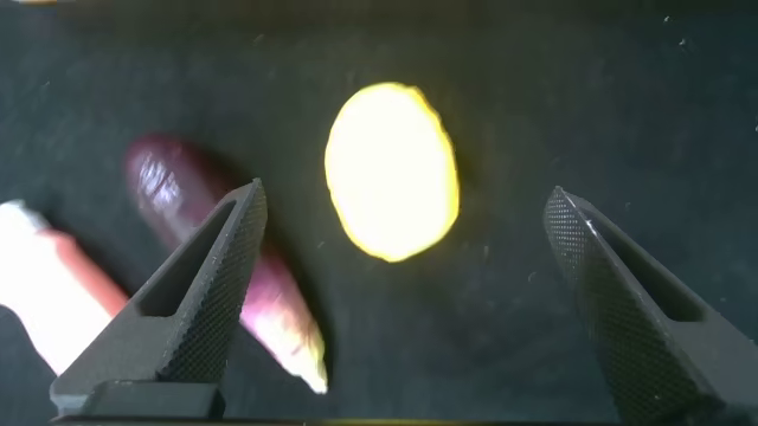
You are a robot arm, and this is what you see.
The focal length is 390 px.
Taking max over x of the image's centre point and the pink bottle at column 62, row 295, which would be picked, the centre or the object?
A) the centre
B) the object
A
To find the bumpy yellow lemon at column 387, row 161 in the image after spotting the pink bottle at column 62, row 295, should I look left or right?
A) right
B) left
A
